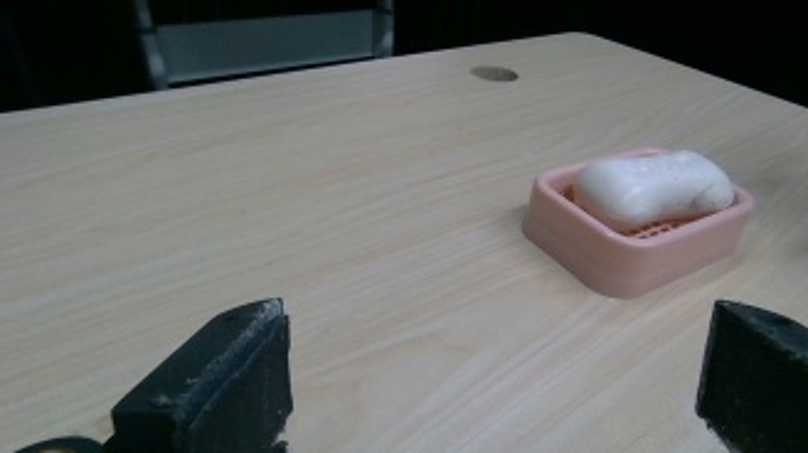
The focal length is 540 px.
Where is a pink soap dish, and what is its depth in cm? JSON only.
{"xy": [624, 264], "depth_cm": 27.5}
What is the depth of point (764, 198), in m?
0.395
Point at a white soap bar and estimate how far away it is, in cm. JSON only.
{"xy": [639, 190], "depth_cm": 28.4}
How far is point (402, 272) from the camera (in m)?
0.285
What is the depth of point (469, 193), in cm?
35.5
